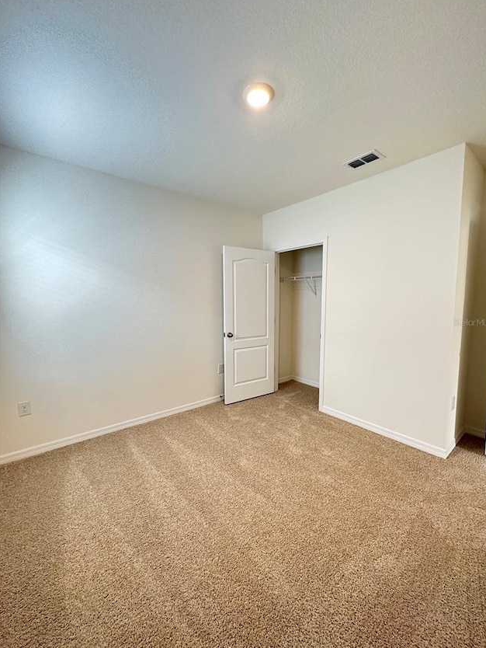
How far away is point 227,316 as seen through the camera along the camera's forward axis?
344 centimetres

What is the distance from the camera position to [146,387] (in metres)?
3.05

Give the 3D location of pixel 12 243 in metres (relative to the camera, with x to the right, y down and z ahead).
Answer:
(-1.92, -0.67, 2.24)

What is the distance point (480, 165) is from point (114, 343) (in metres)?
3.89

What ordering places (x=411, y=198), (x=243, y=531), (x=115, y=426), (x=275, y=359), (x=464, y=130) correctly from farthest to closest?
(x=275, y=359), (x=115, y=426), (x=411, y=198), (x=464, y=130), (x=243, y=531)

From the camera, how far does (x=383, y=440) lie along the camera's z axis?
2.63 m

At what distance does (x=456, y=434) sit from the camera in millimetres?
2578

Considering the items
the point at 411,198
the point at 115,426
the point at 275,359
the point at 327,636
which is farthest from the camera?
the point at 275,359

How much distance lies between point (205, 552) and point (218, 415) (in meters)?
1.74

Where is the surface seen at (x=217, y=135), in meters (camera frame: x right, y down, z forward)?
(-0.19, -1.41, 2.00)

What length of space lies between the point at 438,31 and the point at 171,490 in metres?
3.04

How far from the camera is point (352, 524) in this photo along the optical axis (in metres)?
1.67

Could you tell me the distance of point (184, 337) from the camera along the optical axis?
329 cm

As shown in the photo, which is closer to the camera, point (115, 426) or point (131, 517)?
point (131, 517)

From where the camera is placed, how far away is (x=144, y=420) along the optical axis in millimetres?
3037

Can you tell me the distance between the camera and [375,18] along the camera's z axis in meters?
1.17

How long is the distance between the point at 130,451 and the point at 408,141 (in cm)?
351

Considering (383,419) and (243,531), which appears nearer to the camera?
(243,531)

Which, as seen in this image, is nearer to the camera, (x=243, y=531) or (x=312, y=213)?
(x=243, y=531)

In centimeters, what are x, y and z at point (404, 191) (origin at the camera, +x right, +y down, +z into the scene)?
(148, -122, 245)

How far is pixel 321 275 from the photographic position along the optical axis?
4042 mm

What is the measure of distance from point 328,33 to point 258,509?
2658 millimetres

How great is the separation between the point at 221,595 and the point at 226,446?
4.19 feet
